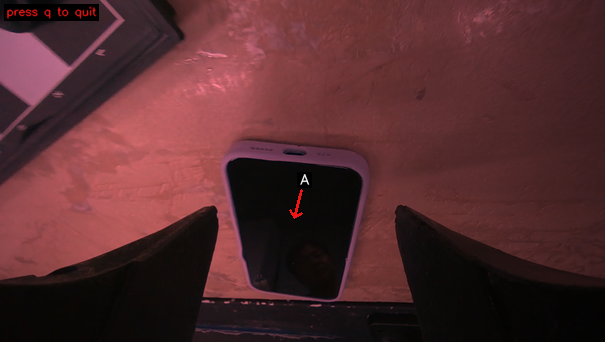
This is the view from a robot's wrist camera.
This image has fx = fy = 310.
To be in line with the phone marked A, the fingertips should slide 0.6 centimetres left.
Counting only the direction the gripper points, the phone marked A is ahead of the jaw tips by 2.4 centimetres.
